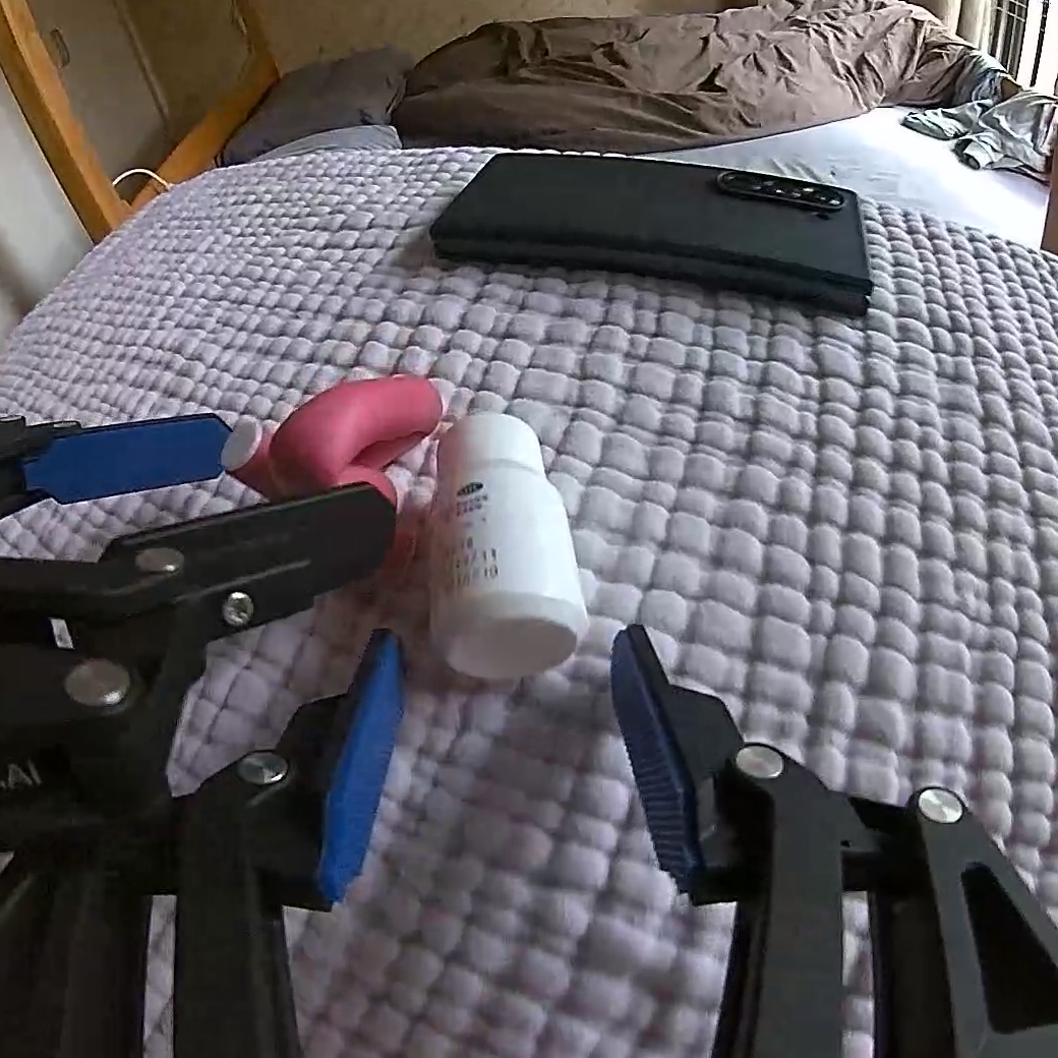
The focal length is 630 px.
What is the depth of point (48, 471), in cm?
12.2
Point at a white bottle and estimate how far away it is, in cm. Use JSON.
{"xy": [505, 596], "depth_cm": 10.9}
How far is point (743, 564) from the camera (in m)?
0.138
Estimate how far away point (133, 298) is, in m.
0.262
